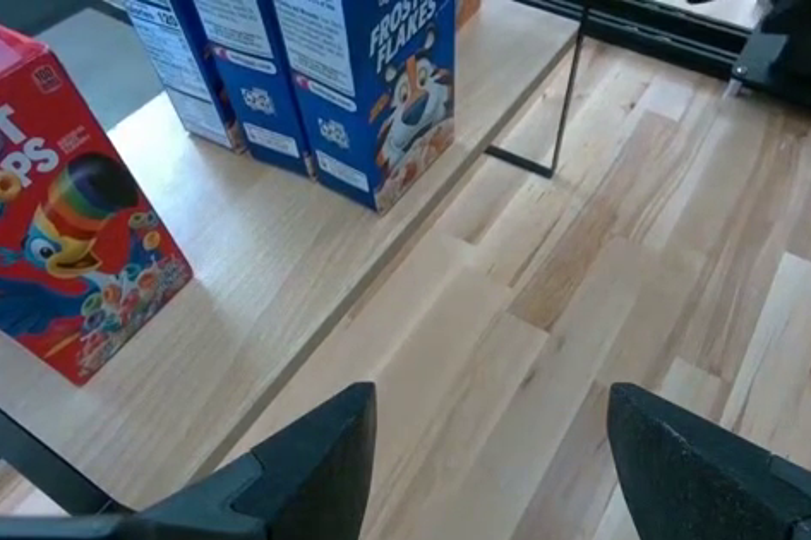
### Does the blue box @ column 367, row 45 lie on the left-hand or right-hand side of the gripper?
The answer is left.

### In which lateral direction, left or right, does the red box @ column 36, row 242 sit relative to the gripper?
Confirmed: left.

### Along the gripper's pointing direction, how far is the fingertip plane from the blue box @ column 367, row 45? No need to be exact.
About 0.15 m along the axis.

### Gripper-frame vertical error to the blue box @ column 367, row 45? No need to be exact.
You need 0.08 m up.

